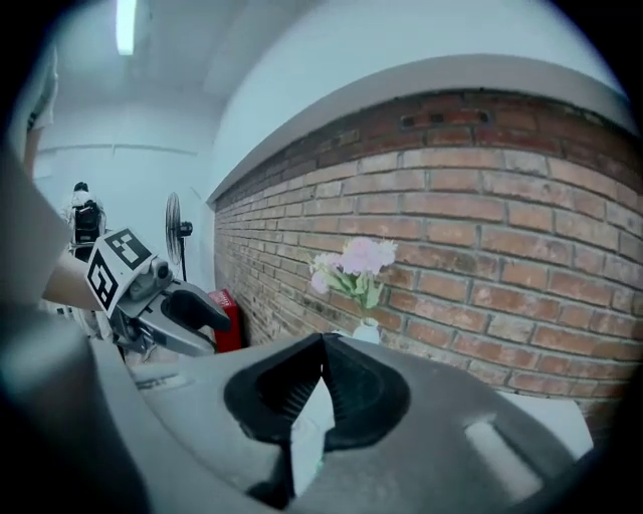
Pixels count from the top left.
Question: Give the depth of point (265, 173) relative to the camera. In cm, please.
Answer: About 79.7cm

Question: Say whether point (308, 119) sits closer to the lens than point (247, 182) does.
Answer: Yes

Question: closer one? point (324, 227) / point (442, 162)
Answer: Point (442, 162)

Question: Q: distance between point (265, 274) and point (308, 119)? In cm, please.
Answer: About 74.2cm

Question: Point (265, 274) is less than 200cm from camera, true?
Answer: Yes

